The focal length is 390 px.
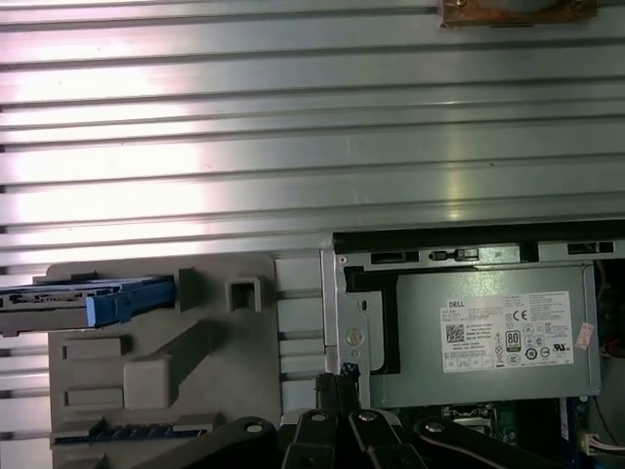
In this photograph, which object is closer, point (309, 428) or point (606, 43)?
point (309, 428)

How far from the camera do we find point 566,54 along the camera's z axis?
1.276 feet

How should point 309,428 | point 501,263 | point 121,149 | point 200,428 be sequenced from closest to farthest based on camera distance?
point 309,428 → point 501,263 → point 200,428 → point 121,149

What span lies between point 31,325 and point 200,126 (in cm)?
23.2

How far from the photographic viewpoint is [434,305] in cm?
22.0

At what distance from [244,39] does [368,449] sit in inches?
15.28

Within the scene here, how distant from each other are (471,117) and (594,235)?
0.21 metres

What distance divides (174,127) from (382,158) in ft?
0.68

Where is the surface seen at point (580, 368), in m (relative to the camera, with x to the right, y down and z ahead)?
(0.156, 0.076, 0.222)

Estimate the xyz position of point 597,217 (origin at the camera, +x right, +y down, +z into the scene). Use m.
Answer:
(0.287, -0.022, 0.386)

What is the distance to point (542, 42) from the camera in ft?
1.27

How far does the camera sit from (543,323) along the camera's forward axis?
222 mm

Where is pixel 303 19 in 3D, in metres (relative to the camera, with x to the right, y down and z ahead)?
(-0.009, -0.219, 0.382)

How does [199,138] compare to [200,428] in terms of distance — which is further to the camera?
[199,138]

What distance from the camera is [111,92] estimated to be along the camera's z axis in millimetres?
377

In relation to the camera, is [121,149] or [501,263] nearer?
[501,263]

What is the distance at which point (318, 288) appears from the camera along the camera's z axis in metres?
0.38

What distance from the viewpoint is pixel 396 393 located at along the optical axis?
219mm

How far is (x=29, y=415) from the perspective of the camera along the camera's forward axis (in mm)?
367

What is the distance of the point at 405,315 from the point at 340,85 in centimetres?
25.6

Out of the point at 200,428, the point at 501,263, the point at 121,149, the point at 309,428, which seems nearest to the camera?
the point at 309,428

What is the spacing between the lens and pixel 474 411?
357mm

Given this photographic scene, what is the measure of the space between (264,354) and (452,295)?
0.21m
